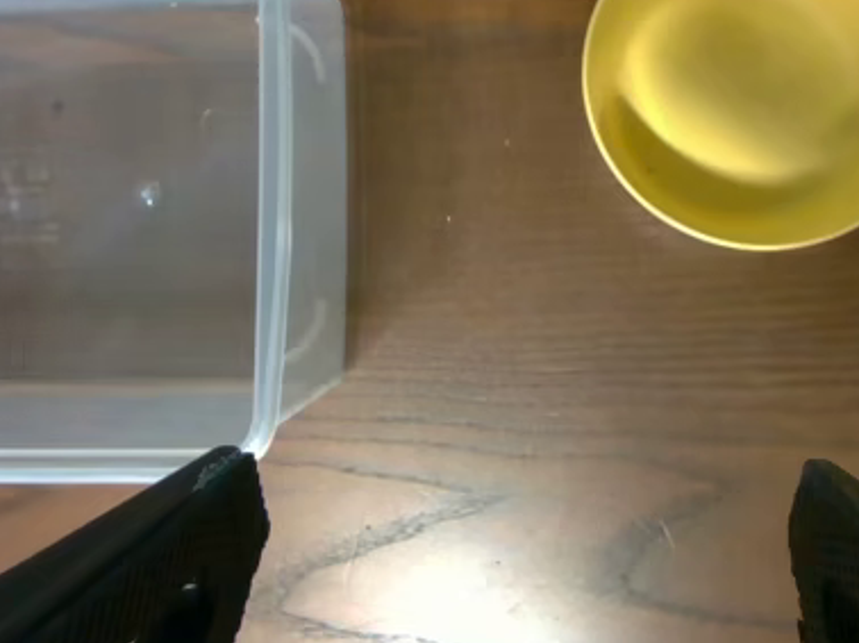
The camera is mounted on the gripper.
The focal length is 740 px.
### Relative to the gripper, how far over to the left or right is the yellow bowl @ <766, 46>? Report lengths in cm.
Right: 9.6 centimeters.

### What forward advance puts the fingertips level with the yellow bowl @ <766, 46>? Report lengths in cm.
Approx. 22.0 centimeters.

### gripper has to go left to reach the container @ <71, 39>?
Yes.

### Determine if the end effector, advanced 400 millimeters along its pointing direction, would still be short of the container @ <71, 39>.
No.

